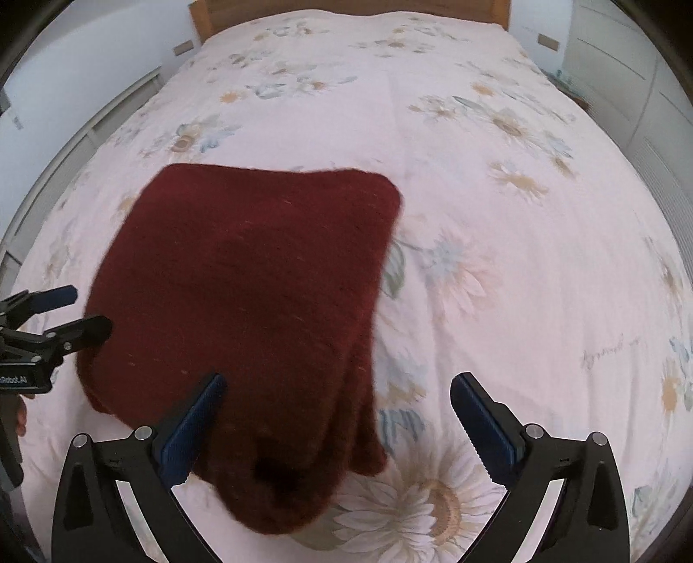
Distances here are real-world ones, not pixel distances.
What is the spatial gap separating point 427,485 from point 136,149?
0.776 m

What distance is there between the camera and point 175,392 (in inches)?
4.88

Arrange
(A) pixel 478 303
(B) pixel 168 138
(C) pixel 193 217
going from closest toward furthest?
1. (C) pixel 193 217
2. (A) pixel 478 303
3. (B) pixel 168 138

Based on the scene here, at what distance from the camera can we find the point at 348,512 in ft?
0.464

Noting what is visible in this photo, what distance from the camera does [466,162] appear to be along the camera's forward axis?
266mm

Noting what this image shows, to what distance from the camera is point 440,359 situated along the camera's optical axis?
0.597 ft

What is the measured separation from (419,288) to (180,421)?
0.186 metres

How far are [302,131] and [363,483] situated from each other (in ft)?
1.332

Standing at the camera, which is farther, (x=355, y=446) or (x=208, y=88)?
(x=208, y=88)

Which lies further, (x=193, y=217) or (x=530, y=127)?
(x=530, y=127)

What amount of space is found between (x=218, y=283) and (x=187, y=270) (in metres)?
0.028

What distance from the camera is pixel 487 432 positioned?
72mm

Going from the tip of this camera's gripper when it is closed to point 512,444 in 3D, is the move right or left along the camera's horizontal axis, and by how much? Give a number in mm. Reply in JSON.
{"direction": "right", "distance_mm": 49}

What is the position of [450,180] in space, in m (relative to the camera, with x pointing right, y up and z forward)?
(0.118, 0.126, 0.254)

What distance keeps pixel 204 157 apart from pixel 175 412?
0.385m

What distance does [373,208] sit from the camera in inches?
6.25

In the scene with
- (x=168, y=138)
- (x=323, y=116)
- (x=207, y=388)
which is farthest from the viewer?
(x=168, y=138)

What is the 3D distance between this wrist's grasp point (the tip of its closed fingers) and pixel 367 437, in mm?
63

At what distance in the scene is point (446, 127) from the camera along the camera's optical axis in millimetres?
305

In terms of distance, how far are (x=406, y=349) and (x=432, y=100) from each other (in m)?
0.421

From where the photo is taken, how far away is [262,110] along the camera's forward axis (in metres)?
0.383

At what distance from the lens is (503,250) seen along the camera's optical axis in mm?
212

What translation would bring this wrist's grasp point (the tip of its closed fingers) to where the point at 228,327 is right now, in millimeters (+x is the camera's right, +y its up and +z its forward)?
(-64, 19, 9)

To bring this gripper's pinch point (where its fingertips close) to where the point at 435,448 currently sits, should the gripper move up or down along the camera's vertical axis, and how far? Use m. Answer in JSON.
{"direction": "down", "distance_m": 0.069}

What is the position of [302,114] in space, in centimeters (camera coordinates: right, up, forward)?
(-6.2, 28.8, 35.1)

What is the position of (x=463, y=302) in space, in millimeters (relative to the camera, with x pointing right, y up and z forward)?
(96, -5, 198)

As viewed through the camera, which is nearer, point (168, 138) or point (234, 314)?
point (234, 314)
